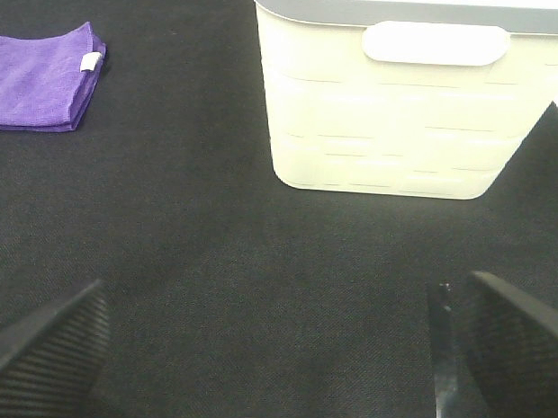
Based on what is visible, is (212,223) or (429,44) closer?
(429,44)

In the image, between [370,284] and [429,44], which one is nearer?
[429,44]

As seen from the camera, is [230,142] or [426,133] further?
[230,142]

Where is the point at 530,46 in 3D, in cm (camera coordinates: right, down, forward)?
(16.4, -10.6, 29.1)

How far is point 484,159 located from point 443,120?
0.07 m

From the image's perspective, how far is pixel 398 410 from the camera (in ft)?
1.11

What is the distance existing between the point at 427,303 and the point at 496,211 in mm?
131

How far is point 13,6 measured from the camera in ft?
2.10

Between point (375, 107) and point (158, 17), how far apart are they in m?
0.42

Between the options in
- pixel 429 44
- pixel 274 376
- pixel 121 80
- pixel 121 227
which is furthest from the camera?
pixel 121 80

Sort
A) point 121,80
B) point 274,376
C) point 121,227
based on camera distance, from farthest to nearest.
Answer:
1. point 121,80
2. point 121,227
3. point 274,376

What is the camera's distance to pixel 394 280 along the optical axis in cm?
39.9

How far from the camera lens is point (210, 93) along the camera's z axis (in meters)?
0.54

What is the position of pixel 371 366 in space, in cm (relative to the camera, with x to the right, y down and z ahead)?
(7.2, 12.2, 35.6)

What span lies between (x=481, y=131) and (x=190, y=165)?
280mm

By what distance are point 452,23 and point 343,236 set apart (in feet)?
0.68

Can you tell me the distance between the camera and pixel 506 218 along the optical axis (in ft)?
1.45

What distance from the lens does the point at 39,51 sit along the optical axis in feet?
1.87

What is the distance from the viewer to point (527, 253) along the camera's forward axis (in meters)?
0.42

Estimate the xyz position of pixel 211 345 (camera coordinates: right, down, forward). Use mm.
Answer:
(-53, 108, 363)

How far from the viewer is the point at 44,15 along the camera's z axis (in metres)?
0.63

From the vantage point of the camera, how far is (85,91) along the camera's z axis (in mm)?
527

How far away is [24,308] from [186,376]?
0.15 m
